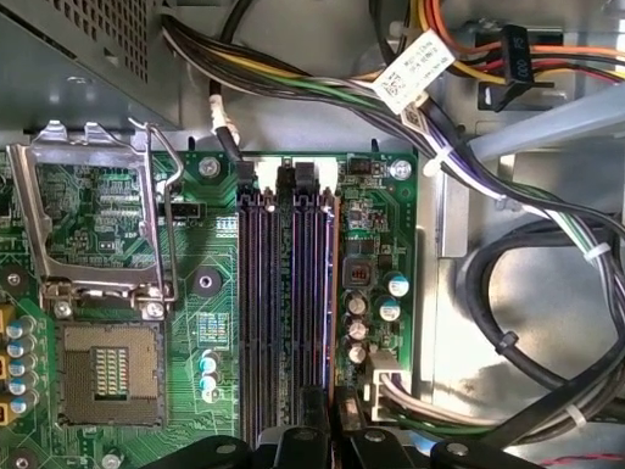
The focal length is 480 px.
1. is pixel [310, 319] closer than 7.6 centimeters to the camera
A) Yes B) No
B
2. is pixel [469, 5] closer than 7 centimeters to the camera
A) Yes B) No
B
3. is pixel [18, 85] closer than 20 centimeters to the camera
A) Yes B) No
A
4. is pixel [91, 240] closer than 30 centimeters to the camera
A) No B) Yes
B
